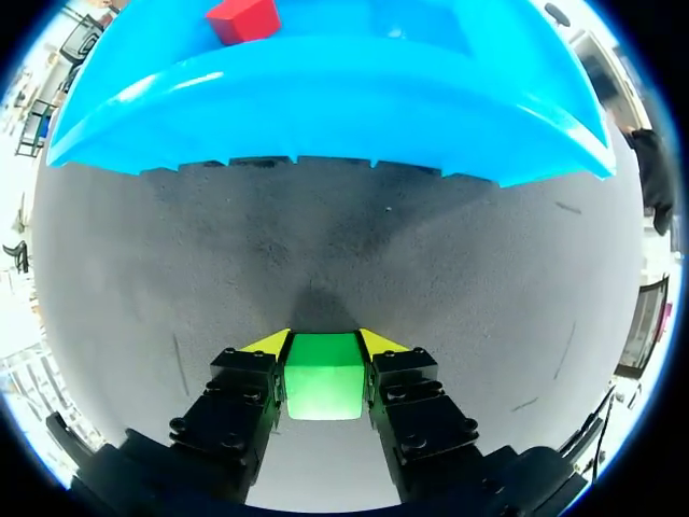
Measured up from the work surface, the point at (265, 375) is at 4.1 centimetres.
